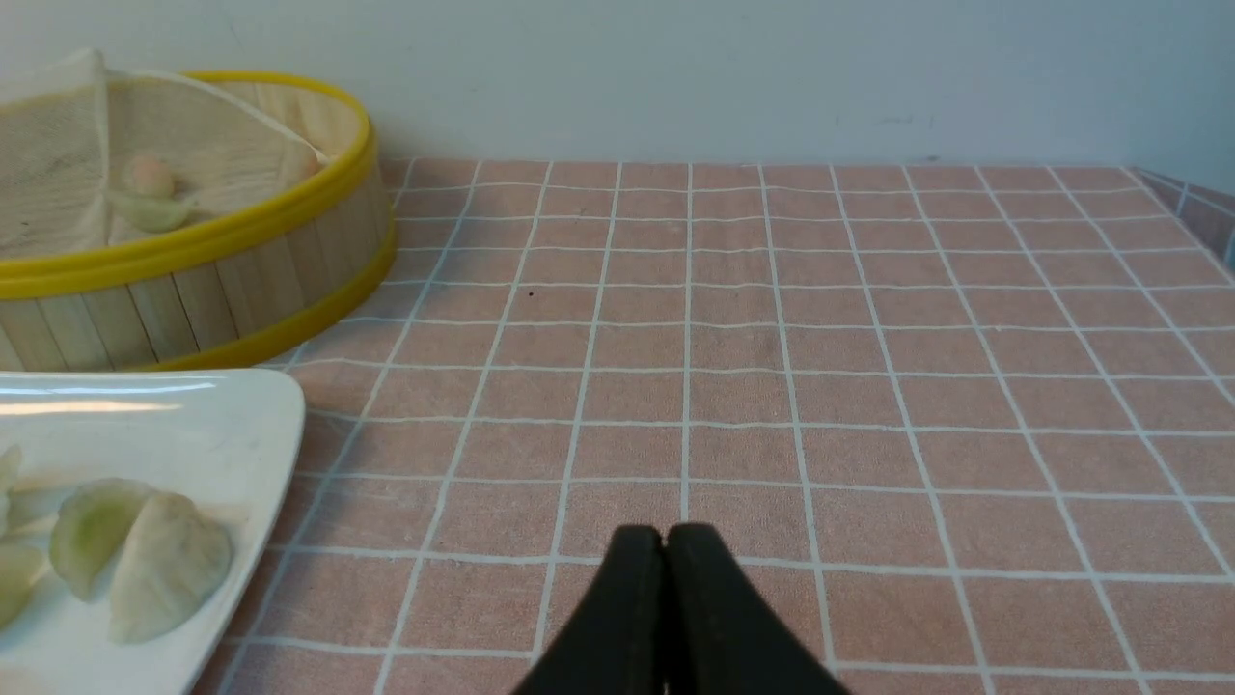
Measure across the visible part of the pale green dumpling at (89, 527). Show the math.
True size ≈ 3.9 cm
Opposite edges: (59, 576), (120, 478)
Size in the image = √((120 - 59)² + (576 - 478)²) = 115 px
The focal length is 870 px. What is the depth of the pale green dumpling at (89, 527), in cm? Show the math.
Distance = focal length · true size / size in the image = 870 · 3.9 / 115 = 29.5 cm
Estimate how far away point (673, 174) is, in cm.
59.7
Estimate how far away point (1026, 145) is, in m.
0.583
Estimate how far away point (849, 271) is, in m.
0.485
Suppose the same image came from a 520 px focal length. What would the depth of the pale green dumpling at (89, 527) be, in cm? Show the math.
Distance = focal length · true size / size in the image = 520 · 3.9 / 115 = 17.6 cm
